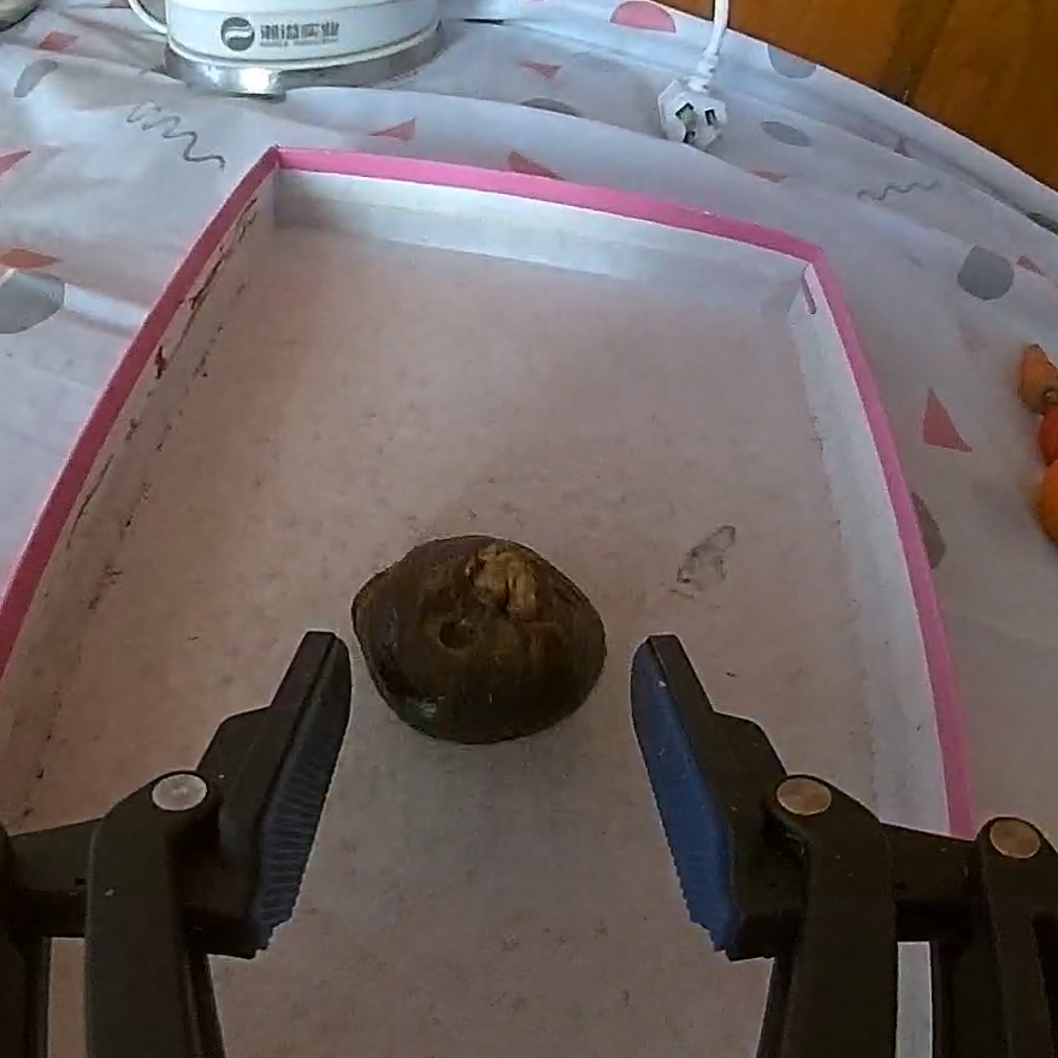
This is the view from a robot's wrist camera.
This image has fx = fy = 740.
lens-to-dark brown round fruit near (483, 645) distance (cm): 12.7
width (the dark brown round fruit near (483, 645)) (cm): 4.1
